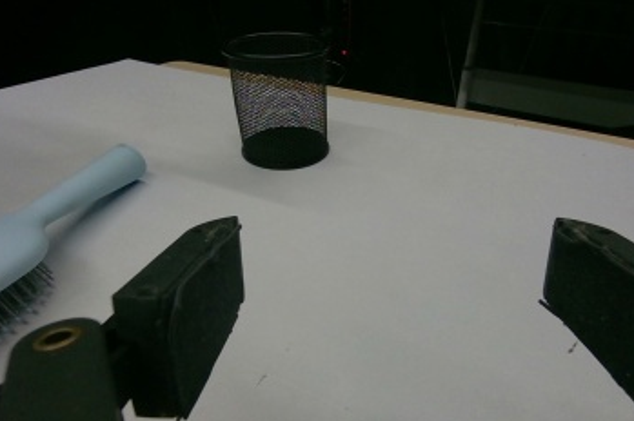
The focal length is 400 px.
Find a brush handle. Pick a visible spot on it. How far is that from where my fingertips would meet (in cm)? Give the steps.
Where the fingertips would meet: at (390, 236), depth ≈ 11.2 cm
Brush handle: at (117, 167), depth ≈ 29.5 cm
Forward = object depth - fingertip depth = 29.5 - 11.2 = 18.3 cm
Right of the fingertips ≈ -19.1 cm
Down from the fingertips ≈ -4.1 cm
Distance = √(forward² + right² + down²) = √(18.3² + (-19.1)² + (-4.1)²) = 26.8 cm
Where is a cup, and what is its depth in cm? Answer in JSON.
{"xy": [278, 58], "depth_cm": 29.3}
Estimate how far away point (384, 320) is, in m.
0.216
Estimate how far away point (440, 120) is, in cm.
45.9
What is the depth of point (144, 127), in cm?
41.6
